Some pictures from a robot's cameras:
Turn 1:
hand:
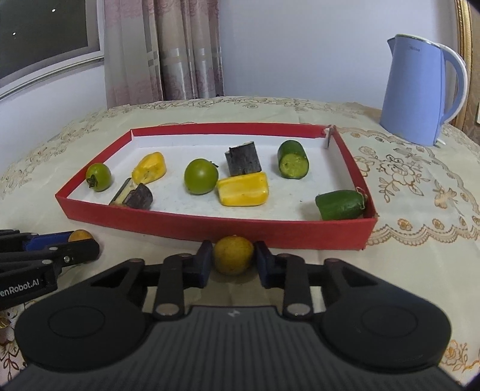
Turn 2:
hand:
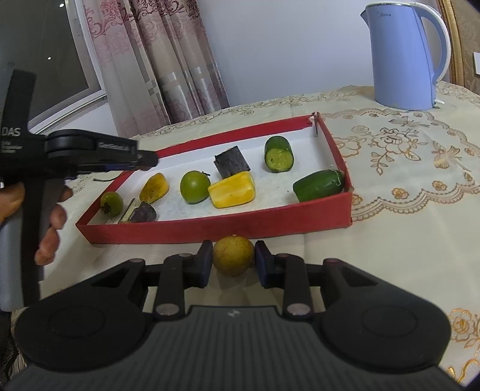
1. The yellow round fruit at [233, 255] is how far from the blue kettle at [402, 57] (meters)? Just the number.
0.471
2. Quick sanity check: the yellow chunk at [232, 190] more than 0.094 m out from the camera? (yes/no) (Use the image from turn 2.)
Yes
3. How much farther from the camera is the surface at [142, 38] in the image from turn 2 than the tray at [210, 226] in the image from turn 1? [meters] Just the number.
0.618
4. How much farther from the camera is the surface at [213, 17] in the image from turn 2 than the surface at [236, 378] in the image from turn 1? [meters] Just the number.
1.000
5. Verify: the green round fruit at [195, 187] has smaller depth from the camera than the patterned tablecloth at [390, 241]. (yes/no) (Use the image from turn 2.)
No
